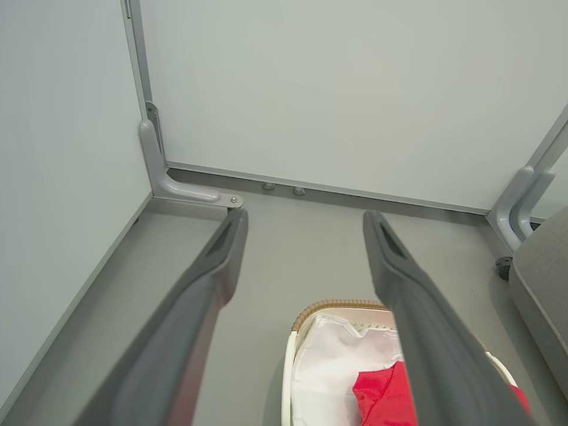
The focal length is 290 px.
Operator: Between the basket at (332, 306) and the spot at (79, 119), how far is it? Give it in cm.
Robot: They're about 45.7 centimeters apart.
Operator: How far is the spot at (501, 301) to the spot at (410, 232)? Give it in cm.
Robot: Around 26.6 centimeters.
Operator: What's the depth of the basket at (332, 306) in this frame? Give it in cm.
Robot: 43.9 centimeters or so.
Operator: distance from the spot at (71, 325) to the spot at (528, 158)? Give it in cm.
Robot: Roughly 107.0 centimeters.
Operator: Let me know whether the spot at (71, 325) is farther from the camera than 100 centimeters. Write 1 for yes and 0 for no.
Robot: 0
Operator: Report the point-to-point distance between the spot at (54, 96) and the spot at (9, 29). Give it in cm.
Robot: About 8.6 centimeters, straight-line.
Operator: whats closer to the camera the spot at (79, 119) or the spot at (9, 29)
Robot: The spot at (9, 29) is closest.
